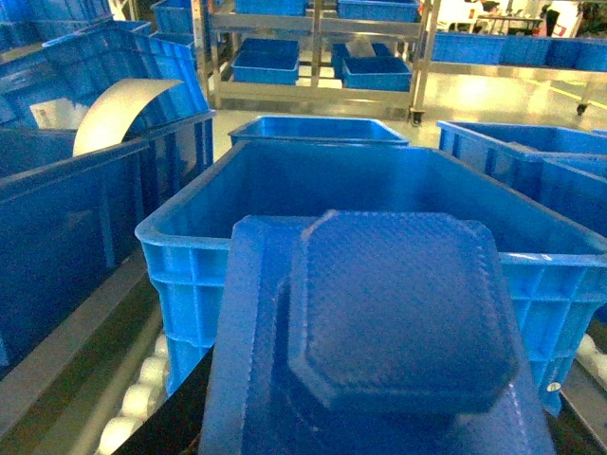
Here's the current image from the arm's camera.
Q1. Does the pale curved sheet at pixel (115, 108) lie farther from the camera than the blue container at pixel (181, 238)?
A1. Yes.

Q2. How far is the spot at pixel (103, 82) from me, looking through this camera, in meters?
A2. Depth: 0.609 meters.

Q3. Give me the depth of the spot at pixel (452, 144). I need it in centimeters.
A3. About 92.9 centimeters.

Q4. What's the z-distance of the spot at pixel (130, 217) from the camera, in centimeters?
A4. Depth: 56.3 centimeters.

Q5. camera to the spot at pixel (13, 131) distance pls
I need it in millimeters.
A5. The spot at pixel (13, 131) sits about 575 millimeters away.

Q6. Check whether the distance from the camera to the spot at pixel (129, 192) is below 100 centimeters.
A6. Yes.

